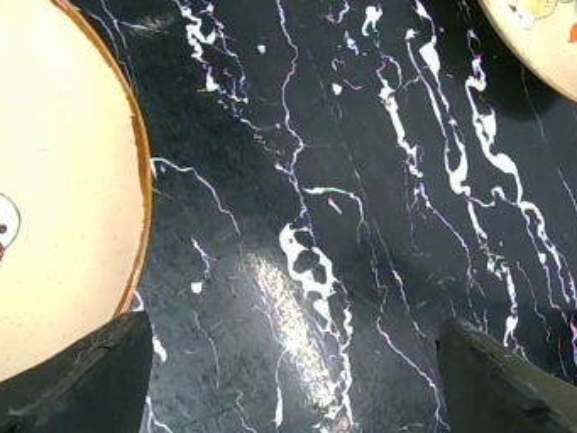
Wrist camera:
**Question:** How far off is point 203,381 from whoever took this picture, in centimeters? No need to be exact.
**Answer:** 30 cm

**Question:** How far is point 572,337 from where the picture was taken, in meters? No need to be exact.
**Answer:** 0.45 m

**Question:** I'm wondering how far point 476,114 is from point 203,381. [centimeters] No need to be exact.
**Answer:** 25 cm

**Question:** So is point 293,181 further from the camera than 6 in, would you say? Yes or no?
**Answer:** yes

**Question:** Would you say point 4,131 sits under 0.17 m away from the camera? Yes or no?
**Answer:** no

